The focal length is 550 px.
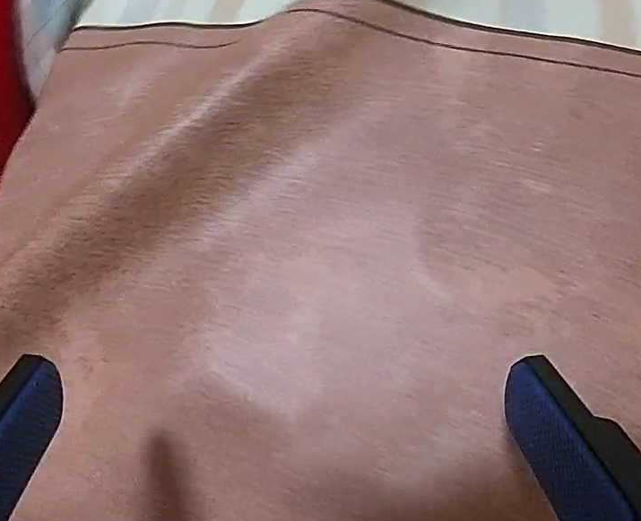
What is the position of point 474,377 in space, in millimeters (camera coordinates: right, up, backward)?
(43, -33, -146)

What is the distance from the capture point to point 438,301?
0.155 metres

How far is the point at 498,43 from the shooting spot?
17.6 cm

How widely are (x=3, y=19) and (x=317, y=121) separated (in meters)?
0.181

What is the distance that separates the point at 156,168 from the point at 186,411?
0.080m

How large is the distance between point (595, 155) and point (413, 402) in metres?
0.095

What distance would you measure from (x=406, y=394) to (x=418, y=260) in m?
0.039

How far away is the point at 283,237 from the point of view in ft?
0.552

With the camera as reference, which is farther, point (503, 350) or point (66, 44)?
point (66, 44)

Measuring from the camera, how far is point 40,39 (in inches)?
9.06

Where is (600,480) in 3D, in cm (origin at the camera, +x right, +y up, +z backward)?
(4.6, -3.7, -7.7)

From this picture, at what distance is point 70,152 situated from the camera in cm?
19.6

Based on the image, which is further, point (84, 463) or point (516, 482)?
point (84, 463)

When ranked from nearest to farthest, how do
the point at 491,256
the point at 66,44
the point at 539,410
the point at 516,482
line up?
the point at 539,410, the point at 516,482, the point at 491,256, the point at 66,44

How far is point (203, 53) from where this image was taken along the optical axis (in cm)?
19.9

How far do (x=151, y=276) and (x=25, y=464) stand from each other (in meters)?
0.089

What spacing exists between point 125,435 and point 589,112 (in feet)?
0.594

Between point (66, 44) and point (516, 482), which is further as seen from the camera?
point (66, 44)

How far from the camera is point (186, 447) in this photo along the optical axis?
0.154m

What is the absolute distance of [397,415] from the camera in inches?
5.79

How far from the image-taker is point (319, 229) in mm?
167

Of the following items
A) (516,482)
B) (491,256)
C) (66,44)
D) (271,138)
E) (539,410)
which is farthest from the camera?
(66,44)

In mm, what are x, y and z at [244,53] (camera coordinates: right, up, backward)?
(-27, 73, -183)
